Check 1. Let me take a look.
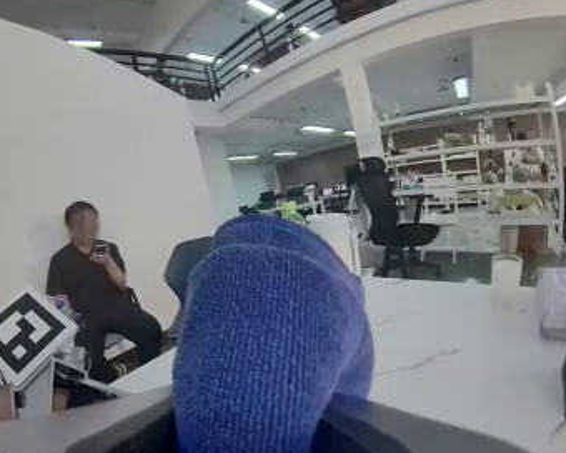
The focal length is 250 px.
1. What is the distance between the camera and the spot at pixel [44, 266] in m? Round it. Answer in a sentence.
The spot at pixel [44, 266] sits about 1.1 m away.
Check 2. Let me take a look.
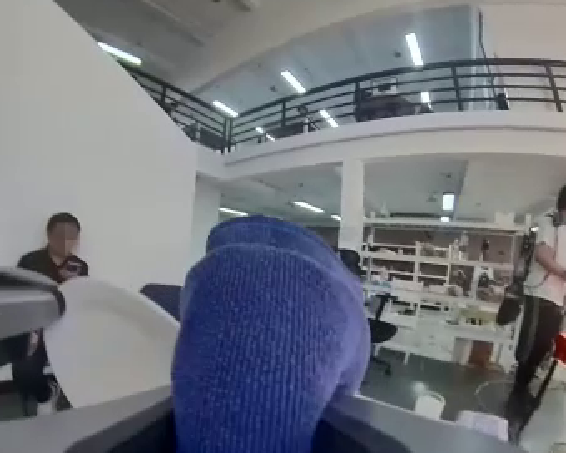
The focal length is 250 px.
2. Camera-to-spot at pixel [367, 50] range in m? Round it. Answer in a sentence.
The camera is 5.1 m from the spot at pixel [367, 50].
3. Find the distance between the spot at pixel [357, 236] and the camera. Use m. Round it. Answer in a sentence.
It's 3.2 m away.
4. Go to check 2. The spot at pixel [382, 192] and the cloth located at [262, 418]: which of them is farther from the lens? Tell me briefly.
Looks like the spot at pixel [382, 192].
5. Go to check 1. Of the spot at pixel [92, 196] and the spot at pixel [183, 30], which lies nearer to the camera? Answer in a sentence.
The spot at pixel [92, 196] is nearer.
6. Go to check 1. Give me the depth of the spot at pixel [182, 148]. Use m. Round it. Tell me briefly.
Somewhere near 2.1 m.
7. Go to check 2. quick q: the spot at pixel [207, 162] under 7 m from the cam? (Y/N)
Y
